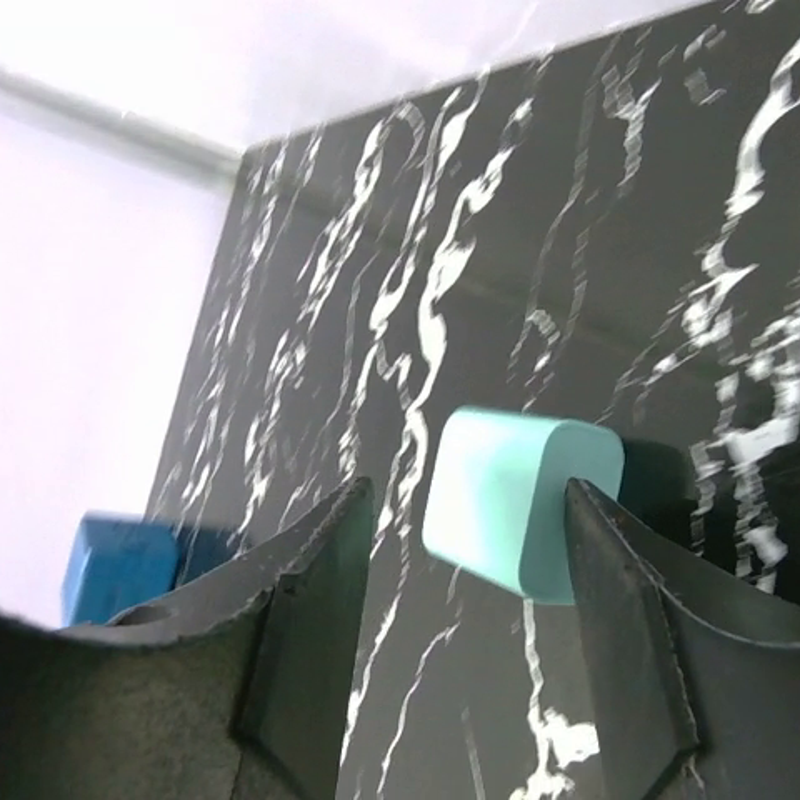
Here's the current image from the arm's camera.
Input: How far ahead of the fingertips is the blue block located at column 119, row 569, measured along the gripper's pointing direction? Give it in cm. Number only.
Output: 11.3
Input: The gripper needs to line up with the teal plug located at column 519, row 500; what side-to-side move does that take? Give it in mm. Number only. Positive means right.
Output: 12
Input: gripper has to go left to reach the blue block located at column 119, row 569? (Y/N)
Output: Y
